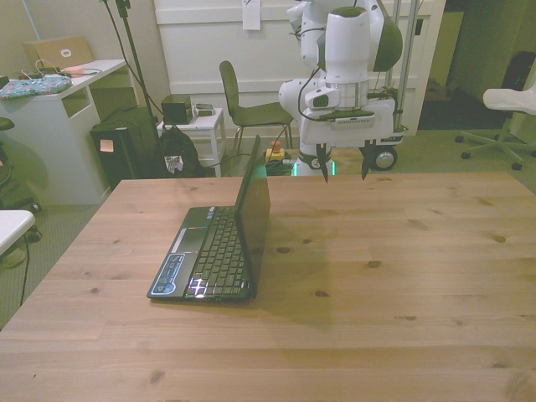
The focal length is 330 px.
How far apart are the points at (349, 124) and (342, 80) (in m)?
0.097
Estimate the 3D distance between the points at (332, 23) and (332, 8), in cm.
26.2
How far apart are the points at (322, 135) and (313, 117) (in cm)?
4.3
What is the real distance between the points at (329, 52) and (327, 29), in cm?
4.0
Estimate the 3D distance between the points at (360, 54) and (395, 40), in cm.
12.1
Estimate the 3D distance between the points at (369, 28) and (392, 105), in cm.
16.1
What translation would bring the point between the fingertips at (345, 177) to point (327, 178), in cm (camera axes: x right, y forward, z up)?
-4.5, -1.1, -0.3
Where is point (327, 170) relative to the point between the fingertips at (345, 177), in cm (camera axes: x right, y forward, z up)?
-4.7, -2.0, 1.6
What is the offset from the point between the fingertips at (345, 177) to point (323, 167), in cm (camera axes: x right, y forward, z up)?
-5.5, -2.4, 2.3
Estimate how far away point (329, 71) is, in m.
0.647
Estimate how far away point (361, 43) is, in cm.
60.0
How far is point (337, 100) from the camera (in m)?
0.648
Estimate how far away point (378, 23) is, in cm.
68.9
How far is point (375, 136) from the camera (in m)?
0.703
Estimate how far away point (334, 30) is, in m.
0.601
